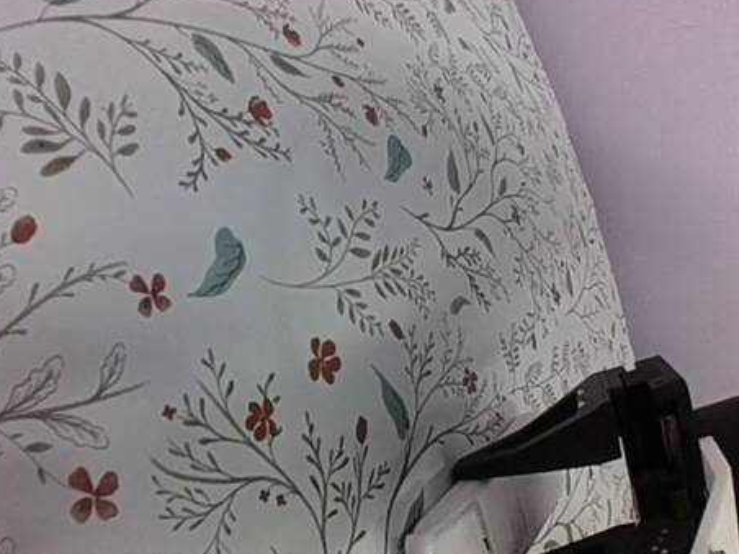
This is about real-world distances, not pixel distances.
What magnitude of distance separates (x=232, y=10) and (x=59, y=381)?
0.511ft

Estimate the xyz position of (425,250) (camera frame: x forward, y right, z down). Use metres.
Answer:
(0.266, 0.027, -0.013)

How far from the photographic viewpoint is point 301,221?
19.9 centimetres

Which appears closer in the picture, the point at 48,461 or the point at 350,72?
the point at 48,461

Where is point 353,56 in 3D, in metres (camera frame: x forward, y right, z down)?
(0.265, -0.008, -0.111)

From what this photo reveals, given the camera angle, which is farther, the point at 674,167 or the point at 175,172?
the point at 674,167

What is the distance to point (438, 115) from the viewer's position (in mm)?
328

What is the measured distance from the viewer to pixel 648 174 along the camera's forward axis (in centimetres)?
64.9

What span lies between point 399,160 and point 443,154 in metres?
0.054

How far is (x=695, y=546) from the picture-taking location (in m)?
0.119

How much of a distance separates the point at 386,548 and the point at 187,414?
95 mm

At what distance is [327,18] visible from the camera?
0.256 meters

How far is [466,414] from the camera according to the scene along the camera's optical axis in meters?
0.257

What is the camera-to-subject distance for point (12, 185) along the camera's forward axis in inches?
4.54

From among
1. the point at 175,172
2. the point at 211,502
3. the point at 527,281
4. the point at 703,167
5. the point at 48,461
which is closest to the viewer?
the point at 48,461

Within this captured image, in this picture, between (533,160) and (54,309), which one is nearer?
(54,309)

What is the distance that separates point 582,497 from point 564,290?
168 mm

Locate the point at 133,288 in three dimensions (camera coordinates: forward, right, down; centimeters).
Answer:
(13.7, -6.2, 0.3)

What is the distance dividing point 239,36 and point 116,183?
0.090 meters

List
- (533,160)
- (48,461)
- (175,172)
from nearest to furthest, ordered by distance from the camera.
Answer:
(48,461) → (175,172) → (533,160)

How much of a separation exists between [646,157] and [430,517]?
61.0 centimetres

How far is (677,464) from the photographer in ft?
0.581

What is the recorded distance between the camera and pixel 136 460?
0.124 metres
